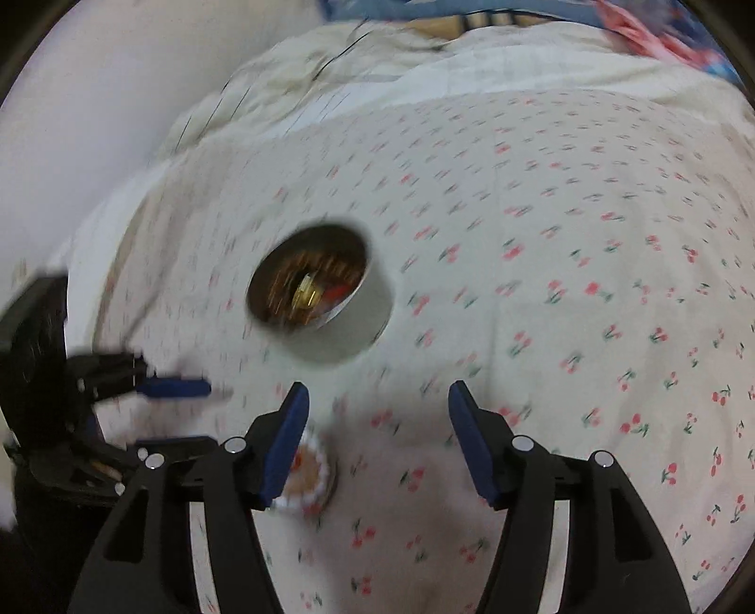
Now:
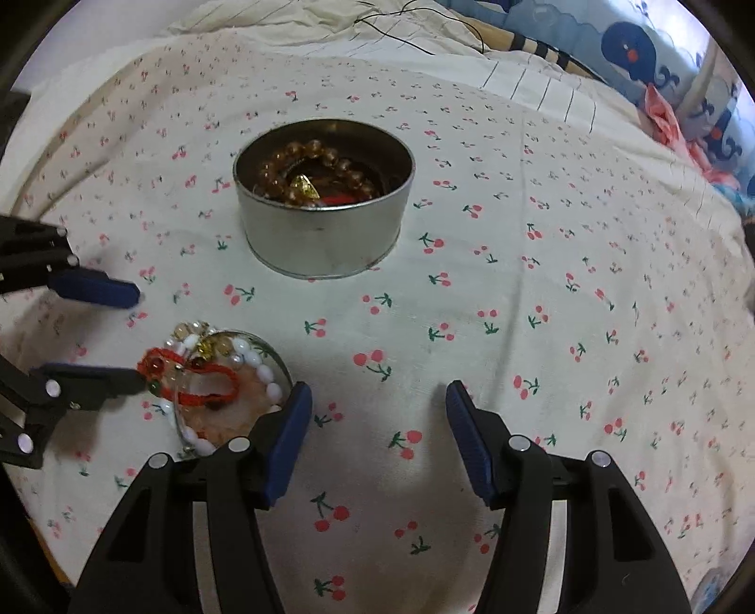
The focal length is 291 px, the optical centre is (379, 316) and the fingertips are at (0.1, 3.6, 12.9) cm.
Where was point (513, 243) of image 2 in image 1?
[490, 274]
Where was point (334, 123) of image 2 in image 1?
[307, 232]
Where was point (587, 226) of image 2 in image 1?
[573, 210]
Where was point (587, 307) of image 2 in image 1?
[577, 311]
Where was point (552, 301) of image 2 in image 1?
[535, 321]
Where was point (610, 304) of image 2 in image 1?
[607, 294]
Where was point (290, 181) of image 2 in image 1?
[292, 296]
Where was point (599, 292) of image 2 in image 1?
[592, 286]
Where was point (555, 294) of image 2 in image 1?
[537, 313]
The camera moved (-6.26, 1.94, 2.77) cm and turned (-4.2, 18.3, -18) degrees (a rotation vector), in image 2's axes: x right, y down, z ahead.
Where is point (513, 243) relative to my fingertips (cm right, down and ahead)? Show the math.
Same point in image 1: (490, 274)
Lens distortion: noticeable, but triangulation still works here
Corrected for the turn = (490, 274) rotated by (4.2, -18.3, 18) degrees = (404, 276)
Disparity in x = 404 - 513 = -109 px
Pixels from centre = 404 - 379 = 25 px
Depth = (focal length * move right - pixels from centre * move ahead) / disparity = (291 * (-6.26) - 25 * 2.77) / (-109) = (-1821.66 - 69.25) / (-109) = -1890.91 / (-109) = 17.3 cm
Right of the camera ≈ 8.8 cm
Down from the camera ≈ -4.8 cm
From the fingertips = (right, down, depth) - fingertips = (8.8, -4.8, 17.3) - (0.1, 3.6, 12.9) = (8.7, -8.4, 4.4) cm
Between the fingers? no
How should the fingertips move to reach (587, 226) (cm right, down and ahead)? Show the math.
Same point in image 1: (573, 210)
Lens distortion: too large to triangulate
Depth by eye ≈ 18.7 cm
Right of the camera ≈ 17.2 cm
Down from the camera ≈ -7.4 cm
From the fingertips = (right, down, depth) - fingertips = (17.2, -7.4, 18.7) - (0.1, 3.6, 12.9) = (17.1, -11.0, 5.8) cm
Between the fingers? no
